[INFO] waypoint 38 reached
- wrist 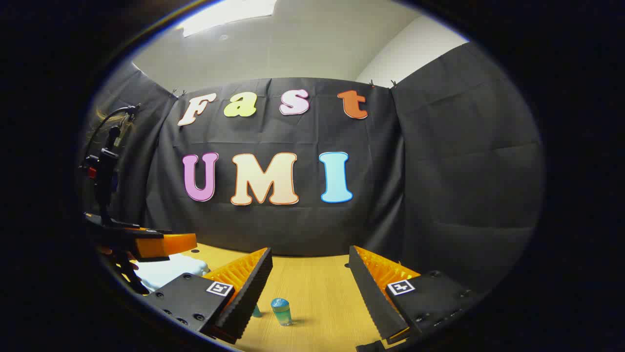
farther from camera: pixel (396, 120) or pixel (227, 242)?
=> pixel (396, 120)
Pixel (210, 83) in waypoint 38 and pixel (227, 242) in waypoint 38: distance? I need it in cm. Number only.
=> 360.1
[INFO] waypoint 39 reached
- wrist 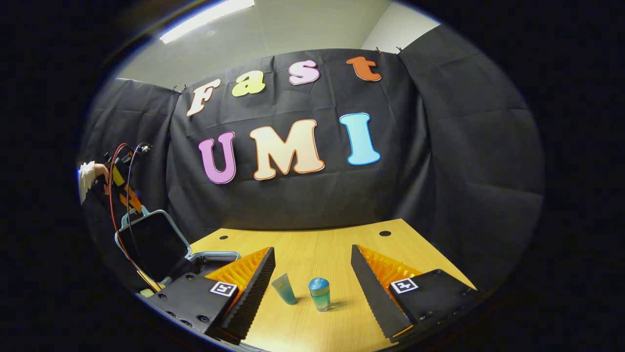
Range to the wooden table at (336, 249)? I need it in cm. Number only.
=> 60.0
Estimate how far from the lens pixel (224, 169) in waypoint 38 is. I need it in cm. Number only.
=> 87.8
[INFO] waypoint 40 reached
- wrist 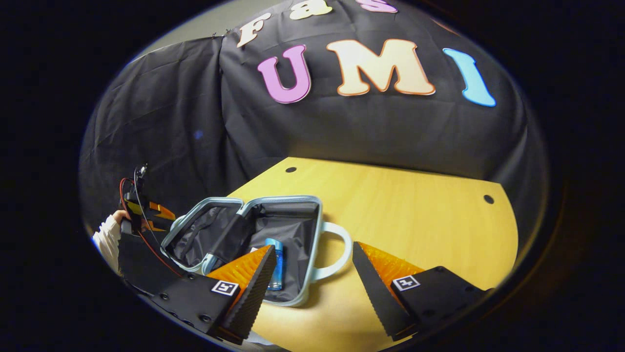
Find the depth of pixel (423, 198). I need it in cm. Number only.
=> 42.3
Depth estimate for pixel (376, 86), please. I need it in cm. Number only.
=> 46.9
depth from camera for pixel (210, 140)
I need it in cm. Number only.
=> 91.8
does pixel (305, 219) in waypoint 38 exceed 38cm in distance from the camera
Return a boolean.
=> true
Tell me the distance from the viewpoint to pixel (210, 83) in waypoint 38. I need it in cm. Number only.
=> 222.8
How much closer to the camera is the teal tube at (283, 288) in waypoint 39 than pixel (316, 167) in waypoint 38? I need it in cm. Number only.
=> 64.8
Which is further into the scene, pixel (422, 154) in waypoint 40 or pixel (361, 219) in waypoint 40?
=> pixel (422, 154) in waypoint 40
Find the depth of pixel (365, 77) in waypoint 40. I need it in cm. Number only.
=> 47.2
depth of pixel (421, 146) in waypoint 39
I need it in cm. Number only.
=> 75.0
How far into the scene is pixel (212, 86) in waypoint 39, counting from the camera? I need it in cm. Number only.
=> 97.4
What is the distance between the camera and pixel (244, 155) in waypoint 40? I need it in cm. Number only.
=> 107.3
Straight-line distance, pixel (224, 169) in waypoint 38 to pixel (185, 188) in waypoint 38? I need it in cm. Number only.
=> 37.2
